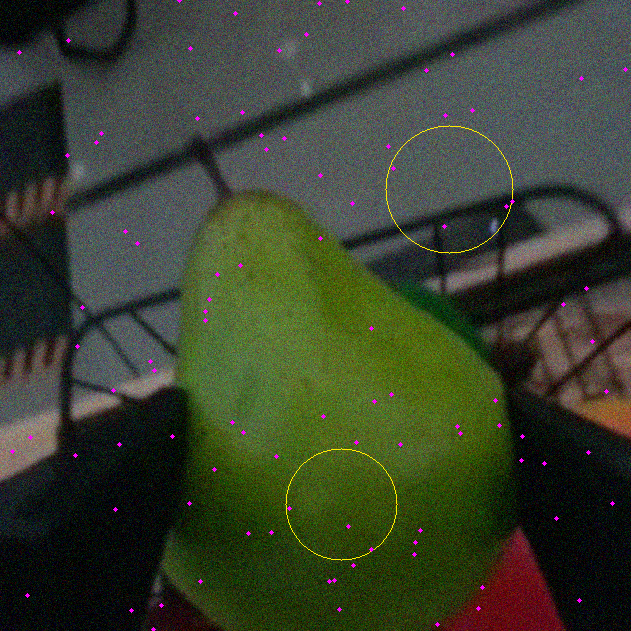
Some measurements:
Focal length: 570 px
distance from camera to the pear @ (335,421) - 85 millimeters
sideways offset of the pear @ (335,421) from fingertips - Left: 4 millimeters
